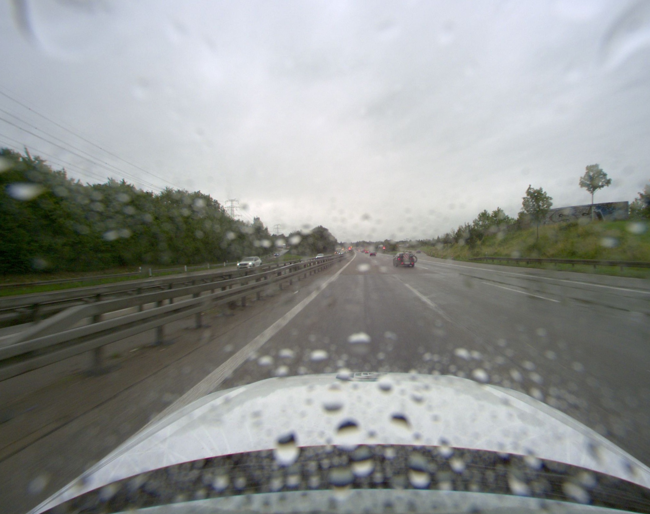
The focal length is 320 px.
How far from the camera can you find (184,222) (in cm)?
6667

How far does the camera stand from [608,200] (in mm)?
32917

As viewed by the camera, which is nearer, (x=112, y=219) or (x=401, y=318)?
(x=401, y=318)

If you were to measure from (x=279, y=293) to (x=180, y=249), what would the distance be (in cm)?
5043

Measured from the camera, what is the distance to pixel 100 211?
4287 cm

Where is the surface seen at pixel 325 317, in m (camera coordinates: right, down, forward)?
(0.04, 1.36, 7.22)

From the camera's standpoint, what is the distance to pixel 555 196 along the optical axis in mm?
27952

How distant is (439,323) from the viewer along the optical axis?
20.1 feet

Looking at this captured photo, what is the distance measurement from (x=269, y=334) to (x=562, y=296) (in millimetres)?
8674

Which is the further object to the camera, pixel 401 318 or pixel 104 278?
pixel 104 278

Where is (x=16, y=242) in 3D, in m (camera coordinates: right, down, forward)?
(-25.00, -1.17, 28.70)

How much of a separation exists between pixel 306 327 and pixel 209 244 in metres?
72.1

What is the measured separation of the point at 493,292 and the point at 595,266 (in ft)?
42.9

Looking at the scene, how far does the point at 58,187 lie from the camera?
115 ft

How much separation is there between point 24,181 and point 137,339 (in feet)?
118

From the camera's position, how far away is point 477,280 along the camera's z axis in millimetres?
14031

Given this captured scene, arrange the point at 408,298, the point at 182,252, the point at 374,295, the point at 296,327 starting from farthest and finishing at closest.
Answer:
1. the point at 182,252
2. the point at 374,295
3. the point at 408,298
4. the point at 296,327

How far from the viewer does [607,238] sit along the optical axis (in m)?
22.7

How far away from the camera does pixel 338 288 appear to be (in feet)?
41.9

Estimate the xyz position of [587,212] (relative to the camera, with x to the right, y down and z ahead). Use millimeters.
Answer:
(31292, -5166, 34332)

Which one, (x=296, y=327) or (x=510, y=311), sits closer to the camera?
(x=296, y=327)

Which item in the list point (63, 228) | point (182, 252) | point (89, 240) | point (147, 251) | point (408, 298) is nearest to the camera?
point (408, 298)

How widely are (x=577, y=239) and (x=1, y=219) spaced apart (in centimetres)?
4790
